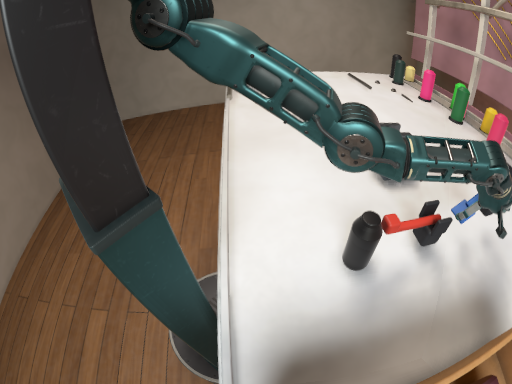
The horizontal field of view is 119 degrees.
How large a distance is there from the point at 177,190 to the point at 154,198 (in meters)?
1.782

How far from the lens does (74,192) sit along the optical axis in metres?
0.210

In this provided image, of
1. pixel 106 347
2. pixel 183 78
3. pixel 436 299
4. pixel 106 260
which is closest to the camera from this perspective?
pixel 106 260

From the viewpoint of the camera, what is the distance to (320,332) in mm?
418

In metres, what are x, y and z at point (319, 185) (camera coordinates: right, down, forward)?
(0.200, -0.021, 0.757)

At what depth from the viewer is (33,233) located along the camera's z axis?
1660 millimetres

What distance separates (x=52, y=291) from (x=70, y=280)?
0.611 feet

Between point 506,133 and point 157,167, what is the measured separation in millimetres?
3302

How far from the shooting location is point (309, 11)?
8.882 ft

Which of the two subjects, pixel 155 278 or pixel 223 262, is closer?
pixel 155 278

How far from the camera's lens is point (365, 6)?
262.1cm

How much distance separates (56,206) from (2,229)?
27.71 inches

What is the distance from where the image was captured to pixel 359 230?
17.73 inches

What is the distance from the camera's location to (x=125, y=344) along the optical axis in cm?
101.9

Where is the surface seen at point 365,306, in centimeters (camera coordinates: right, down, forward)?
(23.3, 24.3, 44.7)

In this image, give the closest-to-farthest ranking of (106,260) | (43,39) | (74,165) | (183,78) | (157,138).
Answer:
(43,39)
(74,165)
(106,260)
(157,138)
(183,78)

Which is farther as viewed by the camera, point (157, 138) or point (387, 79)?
point (157, 138)

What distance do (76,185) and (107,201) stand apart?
0.045 meters

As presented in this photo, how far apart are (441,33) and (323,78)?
1.735 m

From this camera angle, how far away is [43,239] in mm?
1604

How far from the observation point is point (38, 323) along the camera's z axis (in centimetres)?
102.1

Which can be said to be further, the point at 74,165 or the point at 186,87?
the point at 186,87

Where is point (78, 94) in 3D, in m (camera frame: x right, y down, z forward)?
(-0.168, -0.092, 0.177)
